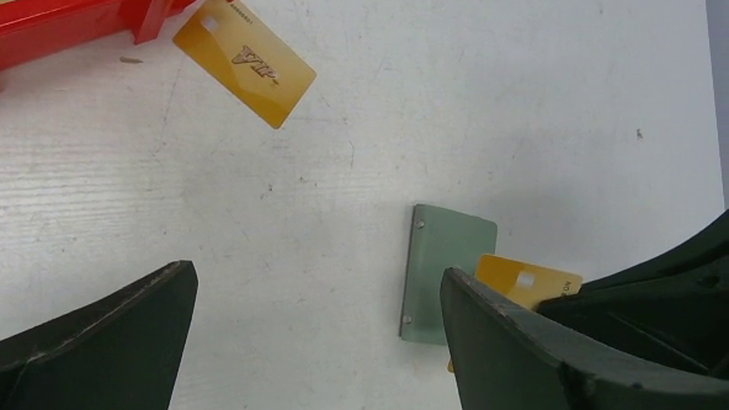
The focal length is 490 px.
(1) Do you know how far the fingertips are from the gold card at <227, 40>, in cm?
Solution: 21.9
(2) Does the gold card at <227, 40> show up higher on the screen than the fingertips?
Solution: yes
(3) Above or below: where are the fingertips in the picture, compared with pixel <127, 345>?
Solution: above
